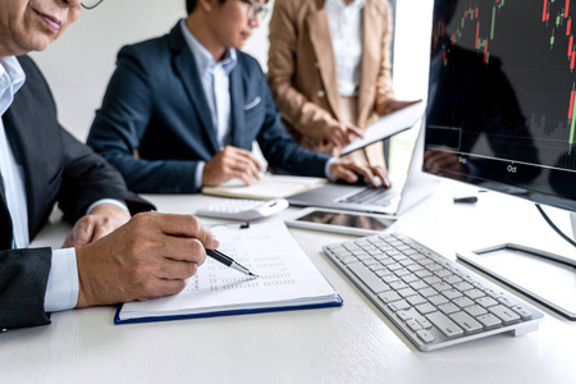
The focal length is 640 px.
Operator: the depth at the open notebook at pixel (237, 287), in mm? Leave out the unit.
Robot: 708
Operator: Roughly how far is the tablet device at pixel (341, 222) from the calculator at pixel (243, 209) in the actual scene, in mm? Leave out the unit.
Robot: 168
Operator: What's the distance from my viewpoint to the laptop computer at pixel (375, 196), in mm? Leave out the unit.
Robot: 1129
Operator: If I'm looking through this camera, how far away is the white keyboard at pixel (429, 292), in mm? Leave out the unit.
Robot: 680
Operator: Determine whether point (232, 214) or point (127, 237) is closer to the camera.
Robot: point (127, 237)
Operator: Give me the depth of the calculator at pixel (243, 209). (Unit: mm) Leave out the unit.
Robot: 1011
Operator: How distant is the laptop computer at pixel (375, 196) from the white keyboard at pixel (429, 292), in mm? Leave out the unit.
Robot: 460
